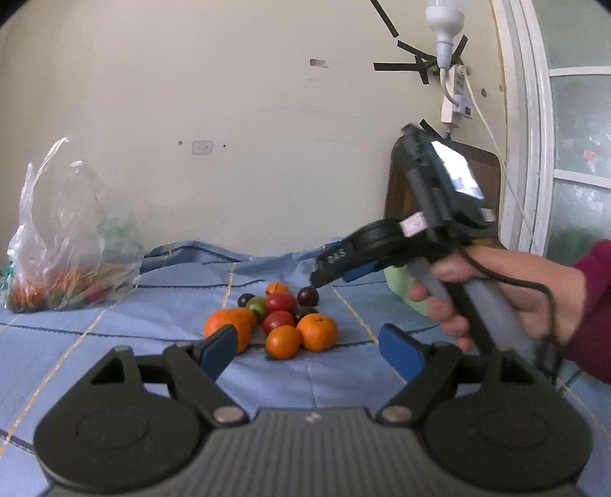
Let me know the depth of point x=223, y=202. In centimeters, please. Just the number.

45.9

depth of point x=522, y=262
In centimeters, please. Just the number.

15.1

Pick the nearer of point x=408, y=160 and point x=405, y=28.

point x=408, y=160

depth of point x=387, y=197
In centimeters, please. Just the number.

52.7

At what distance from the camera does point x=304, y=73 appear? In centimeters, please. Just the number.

42.4

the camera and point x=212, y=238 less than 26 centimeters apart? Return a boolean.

false

